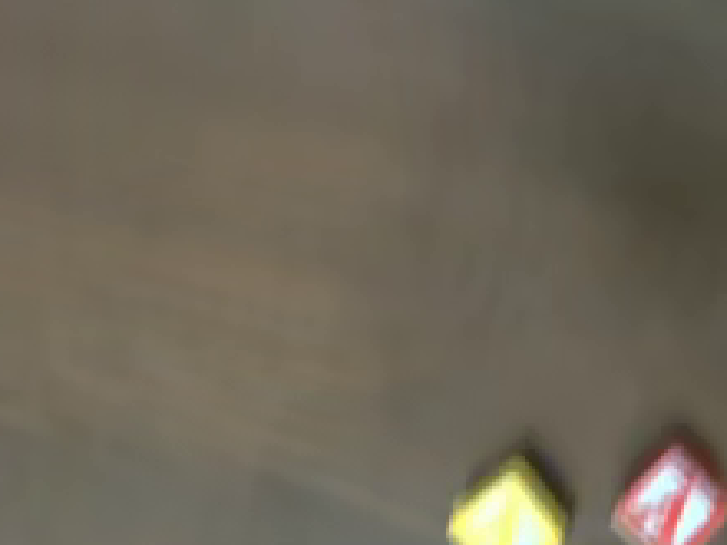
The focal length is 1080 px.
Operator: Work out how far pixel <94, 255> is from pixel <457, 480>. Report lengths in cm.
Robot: 17.2 centimeters.
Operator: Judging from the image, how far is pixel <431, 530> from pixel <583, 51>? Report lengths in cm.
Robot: 20.3 centimeters.
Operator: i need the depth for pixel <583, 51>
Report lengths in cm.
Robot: 44.1 centimeters.
